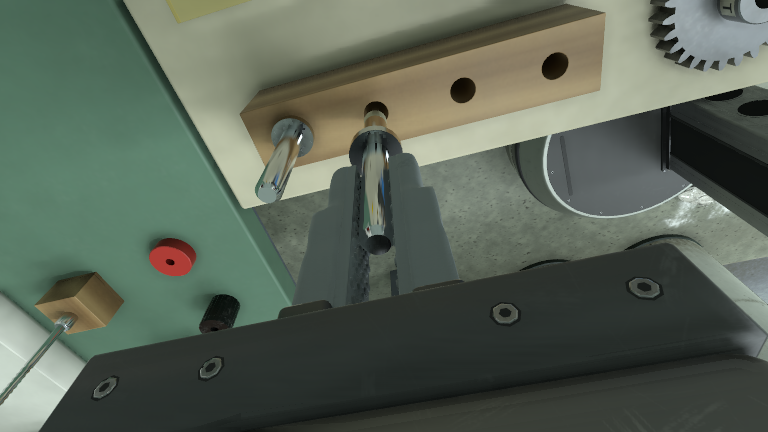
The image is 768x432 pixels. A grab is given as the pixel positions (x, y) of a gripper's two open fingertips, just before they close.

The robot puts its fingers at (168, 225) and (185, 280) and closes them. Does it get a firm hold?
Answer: Yes

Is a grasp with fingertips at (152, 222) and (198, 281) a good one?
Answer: Yes

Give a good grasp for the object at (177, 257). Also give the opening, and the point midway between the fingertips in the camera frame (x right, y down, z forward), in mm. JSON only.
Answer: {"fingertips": [[143, 238], [206, 269]], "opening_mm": 56, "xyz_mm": [-180, 33, 322]}

